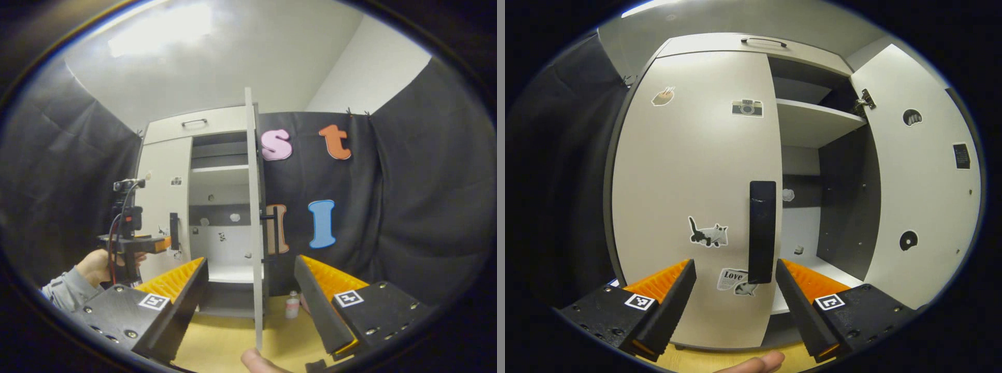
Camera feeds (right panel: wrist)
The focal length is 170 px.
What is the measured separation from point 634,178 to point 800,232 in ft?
1.68

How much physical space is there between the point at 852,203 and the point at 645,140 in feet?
1.52

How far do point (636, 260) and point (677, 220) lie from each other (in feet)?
0.34

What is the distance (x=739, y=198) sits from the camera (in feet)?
0.69

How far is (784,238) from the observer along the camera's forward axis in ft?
1.72

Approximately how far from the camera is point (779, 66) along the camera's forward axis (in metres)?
0.29

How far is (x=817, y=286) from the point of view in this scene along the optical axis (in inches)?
3.57

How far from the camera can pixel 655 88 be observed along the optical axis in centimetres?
20.0

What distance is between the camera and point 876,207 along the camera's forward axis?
27.3cm

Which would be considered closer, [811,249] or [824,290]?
[824,290]

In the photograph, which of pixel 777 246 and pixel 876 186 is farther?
pixel 876 186

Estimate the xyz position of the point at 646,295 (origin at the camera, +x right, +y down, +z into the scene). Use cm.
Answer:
(-6.6, 8.0, 6.7)

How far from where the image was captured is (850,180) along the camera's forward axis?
0.38 meters

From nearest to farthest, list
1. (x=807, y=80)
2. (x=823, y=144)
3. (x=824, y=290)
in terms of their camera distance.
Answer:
(x=824, y=290)
(x=807, y=80)
(x=823, y=144)

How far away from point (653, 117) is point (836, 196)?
1.608 ft

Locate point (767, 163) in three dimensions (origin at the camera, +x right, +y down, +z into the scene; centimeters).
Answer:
(1.9, -3.6, 22.0)

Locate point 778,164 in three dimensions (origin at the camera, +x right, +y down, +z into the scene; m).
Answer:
(0.035, -0.034, 0.223)

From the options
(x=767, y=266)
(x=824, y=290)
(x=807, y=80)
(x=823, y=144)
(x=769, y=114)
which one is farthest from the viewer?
(x=823, y=144)

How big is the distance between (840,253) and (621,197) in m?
0.52

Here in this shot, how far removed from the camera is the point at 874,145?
0.27m

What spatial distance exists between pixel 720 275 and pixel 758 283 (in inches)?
2.29

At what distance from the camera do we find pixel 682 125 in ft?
0.67

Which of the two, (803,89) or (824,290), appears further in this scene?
(803,89)
